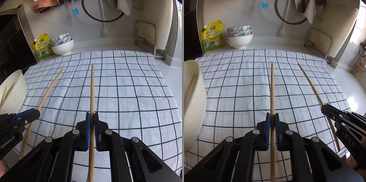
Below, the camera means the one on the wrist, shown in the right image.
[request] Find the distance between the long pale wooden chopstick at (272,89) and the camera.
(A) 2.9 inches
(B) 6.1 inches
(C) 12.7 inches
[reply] B
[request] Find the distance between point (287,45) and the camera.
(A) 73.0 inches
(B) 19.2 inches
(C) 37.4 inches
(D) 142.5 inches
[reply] B
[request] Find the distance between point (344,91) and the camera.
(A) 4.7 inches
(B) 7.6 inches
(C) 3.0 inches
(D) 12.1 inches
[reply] D
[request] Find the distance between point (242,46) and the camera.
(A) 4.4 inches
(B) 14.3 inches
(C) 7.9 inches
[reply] B
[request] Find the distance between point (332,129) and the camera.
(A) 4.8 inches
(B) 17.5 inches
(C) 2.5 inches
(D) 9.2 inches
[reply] A
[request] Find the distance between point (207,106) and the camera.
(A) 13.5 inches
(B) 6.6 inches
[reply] B
